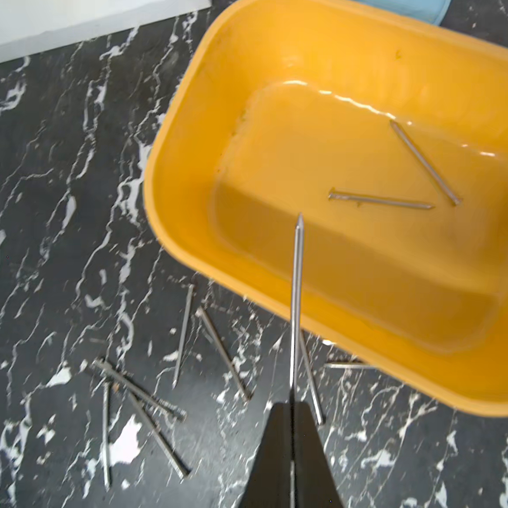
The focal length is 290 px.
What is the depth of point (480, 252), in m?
0.20
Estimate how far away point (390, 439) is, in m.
0.20
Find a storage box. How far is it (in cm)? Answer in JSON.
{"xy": [383, 62], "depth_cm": 18.7}
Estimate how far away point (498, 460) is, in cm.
18.9
